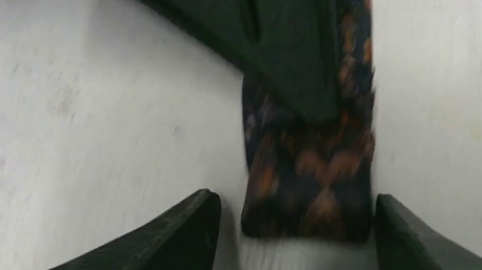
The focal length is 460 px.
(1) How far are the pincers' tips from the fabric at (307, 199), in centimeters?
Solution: 1.1 centimetres
